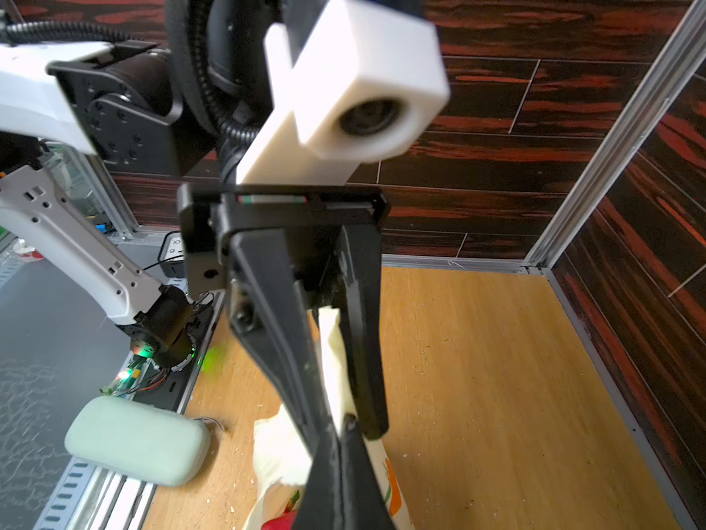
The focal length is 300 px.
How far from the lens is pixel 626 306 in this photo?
1.778 feet

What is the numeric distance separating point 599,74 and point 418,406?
579 mm

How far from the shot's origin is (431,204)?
669 millimetres

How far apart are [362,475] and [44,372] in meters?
0.676

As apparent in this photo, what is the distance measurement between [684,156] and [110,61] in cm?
70.4

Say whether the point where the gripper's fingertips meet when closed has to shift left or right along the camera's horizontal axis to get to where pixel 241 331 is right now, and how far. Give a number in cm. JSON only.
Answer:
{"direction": "left", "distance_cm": 4.8}

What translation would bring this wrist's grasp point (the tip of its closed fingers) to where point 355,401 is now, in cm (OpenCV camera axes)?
(0.7, 0.3, 2.7)

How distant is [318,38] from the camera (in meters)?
0.071

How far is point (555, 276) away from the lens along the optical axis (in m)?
0.730

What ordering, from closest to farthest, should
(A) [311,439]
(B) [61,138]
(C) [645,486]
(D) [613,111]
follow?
(A) [311,439], (B) [61,138], (C) [645,486], (D) [613,111]

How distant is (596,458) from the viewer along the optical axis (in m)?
0.461

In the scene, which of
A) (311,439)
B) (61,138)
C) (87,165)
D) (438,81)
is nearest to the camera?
(438,81)

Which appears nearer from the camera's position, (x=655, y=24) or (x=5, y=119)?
(x=5, y=119)

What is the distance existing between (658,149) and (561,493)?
0.520 m

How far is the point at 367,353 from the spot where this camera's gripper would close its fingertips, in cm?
3.4

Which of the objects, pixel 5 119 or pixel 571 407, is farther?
pixel 571 407

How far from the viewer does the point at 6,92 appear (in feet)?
0.597

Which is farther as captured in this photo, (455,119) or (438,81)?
(455,119)

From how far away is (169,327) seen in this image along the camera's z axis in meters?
0.416

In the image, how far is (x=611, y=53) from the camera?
18.67 inches

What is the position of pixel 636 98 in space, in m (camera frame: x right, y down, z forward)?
(0.467, -0.259, 0.512)

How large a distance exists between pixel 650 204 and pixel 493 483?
0.485 meters

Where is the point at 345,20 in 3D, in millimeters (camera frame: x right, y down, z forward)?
(-2, -50, 65)

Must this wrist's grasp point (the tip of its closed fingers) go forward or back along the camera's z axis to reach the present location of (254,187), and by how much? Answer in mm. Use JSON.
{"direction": "forward", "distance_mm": 34}

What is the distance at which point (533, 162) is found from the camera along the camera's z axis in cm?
59.9

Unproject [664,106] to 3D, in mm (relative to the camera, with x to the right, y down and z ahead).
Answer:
(495, -238, 496)

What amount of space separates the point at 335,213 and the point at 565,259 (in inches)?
29.27
